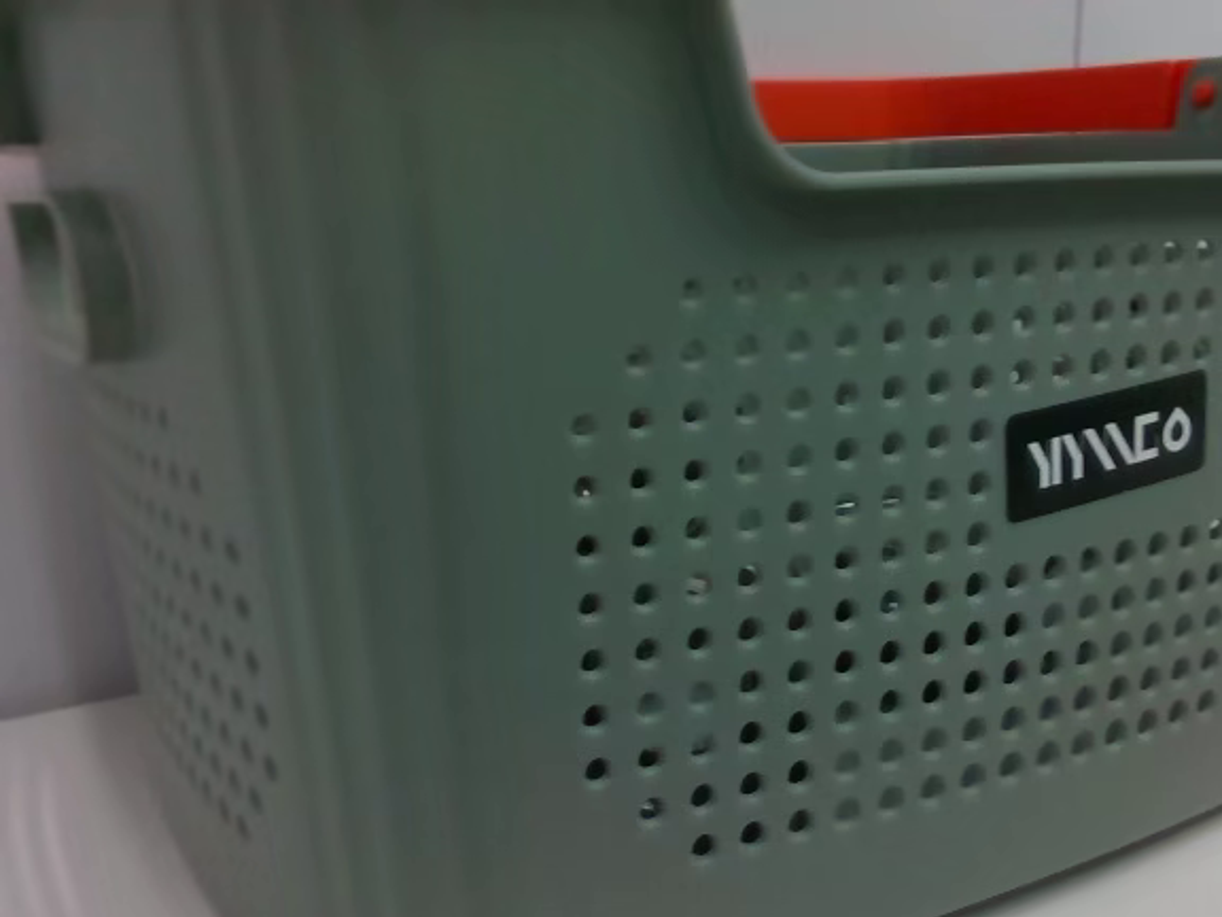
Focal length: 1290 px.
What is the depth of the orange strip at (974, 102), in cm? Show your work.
Real span ≈ 2.3 cm
Edge pixels: (973, 76), (976, 135)
Span in the image = √((976 − 973)² + (135 − 76)²) = 59 px
Distance = focal length × real span / span in the image = 1290 × 2.3 / 59 = 50.3 cm
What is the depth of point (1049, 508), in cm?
25.9
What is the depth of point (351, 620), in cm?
20.7
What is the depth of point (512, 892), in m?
0.223
